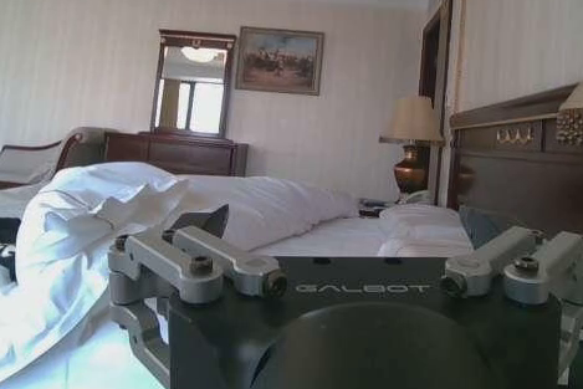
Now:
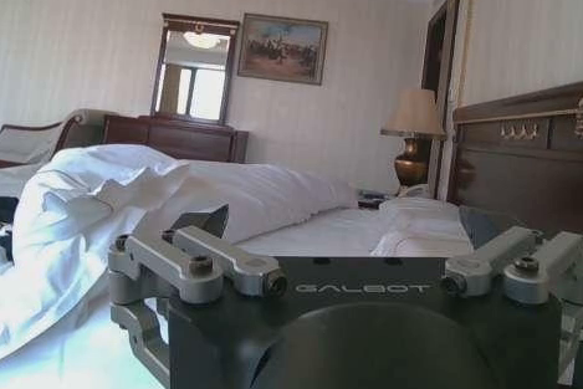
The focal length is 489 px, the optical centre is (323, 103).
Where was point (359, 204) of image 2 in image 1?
[360, 213]
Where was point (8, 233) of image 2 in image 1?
[11, 253]
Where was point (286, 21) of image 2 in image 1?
[282, 33]
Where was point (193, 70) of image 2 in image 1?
[191, 84]
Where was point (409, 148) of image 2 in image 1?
[408, 155]
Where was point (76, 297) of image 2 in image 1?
[79, 315]
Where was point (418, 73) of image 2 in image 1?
[415, 81]
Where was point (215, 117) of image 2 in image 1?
[215, 130]
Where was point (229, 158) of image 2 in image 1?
[229, 172]
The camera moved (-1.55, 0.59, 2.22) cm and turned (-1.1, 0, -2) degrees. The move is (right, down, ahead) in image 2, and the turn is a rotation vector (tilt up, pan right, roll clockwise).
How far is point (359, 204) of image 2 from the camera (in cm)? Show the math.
Match in image 1: (360, 213)
Lens distortion: small
Without the rotation = (360, 213) rotated by (1.1, 0, 2) degrees = (356, 204)
Shift in x = 356 - 359 = -3 px, too small to triangulate
Estimated depth ≈ 266.2 cm
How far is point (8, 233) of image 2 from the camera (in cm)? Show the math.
Match in image 1: (11, 253)
Lens distortion: small
Without the rotation = (11, 253) rotated by (1.1, 0, 2) degrees = (8, 232)
Shift in y = 232 - 233 = -1 px, too small to triangulate
Estimated depth ≈ 116.2 cm
